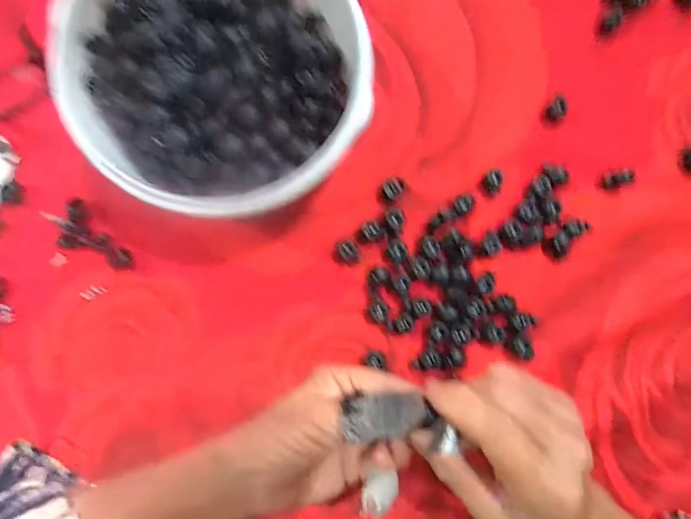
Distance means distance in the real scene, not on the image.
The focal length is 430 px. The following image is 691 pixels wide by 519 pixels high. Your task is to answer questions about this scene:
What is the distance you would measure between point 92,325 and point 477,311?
0.848ft

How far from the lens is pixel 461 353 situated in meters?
0.292

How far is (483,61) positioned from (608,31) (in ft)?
0.331

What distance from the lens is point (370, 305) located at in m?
0.299

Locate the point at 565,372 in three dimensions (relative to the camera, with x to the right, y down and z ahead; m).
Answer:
(0.151, 0.078, 0.296)

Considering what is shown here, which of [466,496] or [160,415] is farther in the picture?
[160,415]

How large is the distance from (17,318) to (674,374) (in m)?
0.449

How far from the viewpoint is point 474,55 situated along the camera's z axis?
31.2 centimetres

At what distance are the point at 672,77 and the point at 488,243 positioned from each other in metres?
0.195

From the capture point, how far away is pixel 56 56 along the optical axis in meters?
0.225

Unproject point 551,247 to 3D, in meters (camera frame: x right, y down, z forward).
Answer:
(0.145, -0.008, 0.303)

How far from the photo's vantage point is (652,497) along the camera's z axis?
29.6 cm

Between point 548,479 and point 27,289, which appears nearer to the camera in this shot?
point 548,479

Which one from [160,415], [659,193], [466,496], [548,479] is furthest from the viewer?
[659,193]

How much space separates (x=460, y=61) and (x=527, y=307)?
0.183 meters

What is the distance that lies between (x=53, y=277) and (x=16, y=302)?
0.028 metres

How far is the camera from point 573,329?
30.0 cm

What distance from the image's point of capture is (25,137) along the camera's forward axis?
0.947ft

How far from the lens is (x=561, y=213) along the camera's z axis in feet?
0.986

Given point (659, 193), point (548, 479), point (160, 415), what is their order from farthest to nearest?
point (659, 193)
point (160, 415)
point (548, 479)

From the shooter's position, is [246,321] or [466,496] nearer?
[466,496]

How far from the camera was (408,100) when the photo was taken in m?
0.310

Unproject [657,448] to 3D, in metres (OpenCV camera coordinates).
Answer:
(0.214, 0.130, 0.295)
